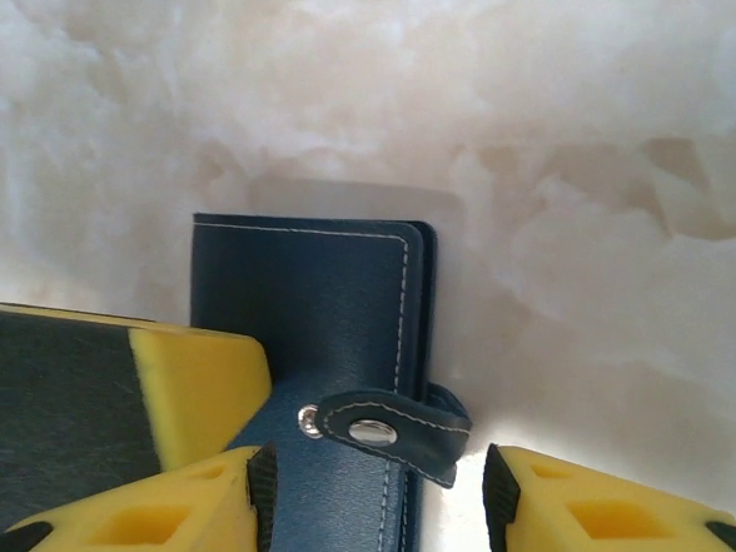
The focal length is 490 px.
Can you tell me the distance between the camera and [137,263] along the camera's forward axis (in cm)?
18.5

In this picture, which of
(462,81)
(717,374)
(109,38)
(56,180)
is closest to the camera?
(717,374)

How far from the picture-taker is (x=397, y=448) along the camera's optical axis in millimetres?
108

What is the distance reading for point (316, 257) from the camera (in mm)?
134

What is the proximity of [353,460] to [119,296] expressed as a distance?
0.383 feet

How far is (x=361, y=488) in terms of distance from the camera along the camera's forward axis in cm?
13.4

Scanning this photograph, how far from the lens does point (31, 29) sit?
0.697ft

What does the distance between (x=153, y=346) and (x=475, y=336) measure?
7.4 centimetres

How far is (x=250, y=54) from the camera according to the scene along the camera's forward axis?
0.155 meters

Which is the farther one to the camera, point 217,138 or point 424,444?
point 217,138

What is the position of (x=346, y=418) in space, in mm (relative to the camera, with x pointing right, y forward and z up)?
(-5, 108, -32)

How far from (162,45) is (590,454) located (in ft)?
0.608

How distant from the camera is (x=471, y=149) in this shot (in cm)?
12.3

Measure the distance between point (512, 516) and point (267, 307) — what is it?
0.089m

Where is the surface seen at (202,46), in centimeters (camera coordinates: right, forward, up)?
(-5.5, 16.5, 7.6)

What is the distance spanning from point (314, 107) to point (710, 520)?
0.427 feet

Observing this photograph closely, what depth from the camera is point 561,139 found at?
11.2 centimetres

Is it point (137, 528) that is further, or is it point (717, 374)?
point (717, 374)

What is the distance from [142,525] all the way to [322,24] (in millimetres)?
131

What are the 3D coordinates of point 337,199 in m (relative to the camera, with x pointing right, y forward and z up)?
(-0.009, 0.142, 0.022)

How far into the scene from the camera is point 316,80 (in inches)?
5.67

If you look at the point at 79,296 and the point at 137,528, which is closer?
the point at 137,528

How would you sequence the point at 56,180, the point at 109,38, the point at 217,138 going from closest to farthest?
the point at 217,138, the point at 109,38, the point at 56,180
